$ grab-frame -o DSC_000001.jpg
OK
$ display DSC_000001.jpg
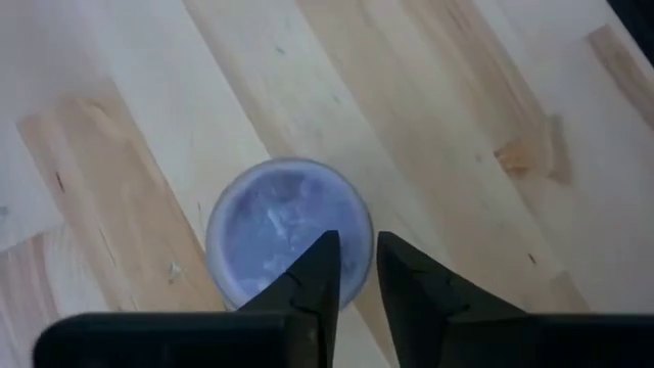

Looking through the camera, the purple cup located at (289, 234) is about 11.0 cm away.
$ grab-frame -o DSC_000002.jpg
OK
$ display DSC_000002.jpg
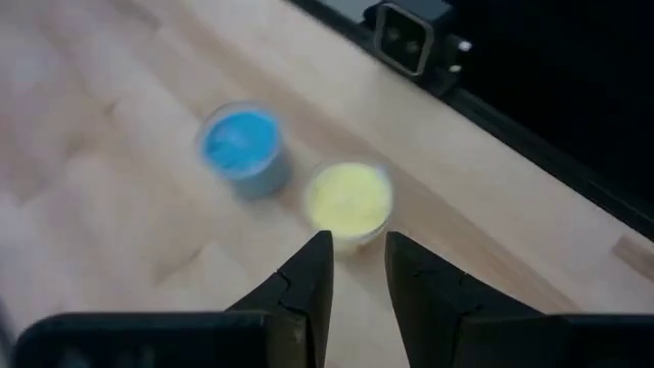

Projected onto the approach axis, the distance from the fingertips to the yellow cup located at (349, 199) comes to 7.4 cm.
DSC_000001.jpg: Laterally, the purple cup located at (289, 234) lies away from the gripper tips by 2.4 cm left.
